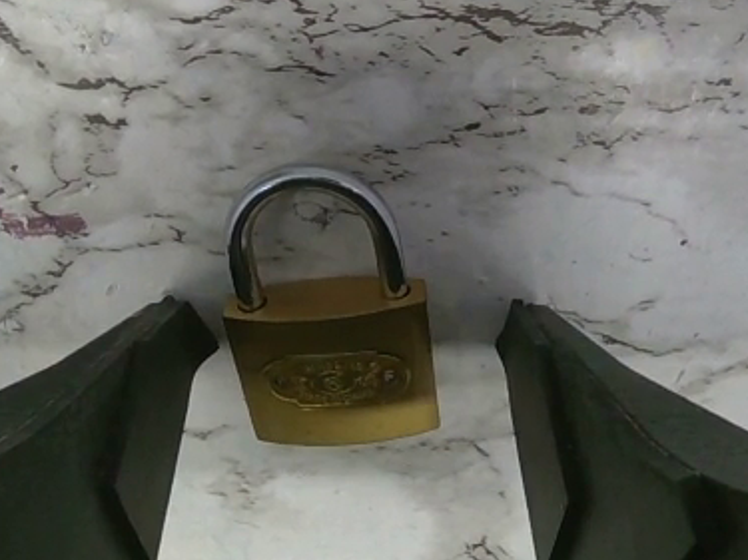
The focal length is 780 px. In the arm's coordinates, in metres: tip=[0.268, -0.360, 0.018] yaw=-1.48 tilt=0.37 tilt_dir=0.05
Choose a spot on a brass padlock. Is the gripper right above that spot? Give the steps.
Brass padlock: pixel (334, 363)
Spot straight below the gripper: (348, 321)
Offset right in the picture ~ -0.002 m
Offset up in the picture ~ -0.005 m
Picture right, in the arm's axes = (cos(yaw), sin(yaw)) = (cos(-1.48), sin(-1.48)) = (0.091, -0.996)
Picture up, in the arm's axes = (-sin(yaw), cos(yaw)) = (0.996, 0.091)
Move = offset right * picture right + offset up * picture up = -0.002 * (0.091, -0.996) + (-0.005) * (0.996, 0.091) = (-0.005, 0.002) m
Goal = tip + move = (0.268, -0.360) + (-0.005, 0.002) = (0.263, -0.358) m
Distance to move = sqrt((-0.005)**2 + 0.002**2) = 0.005 m
Lined up (within 0.02 m)? 0.005 < 0.02, so yes
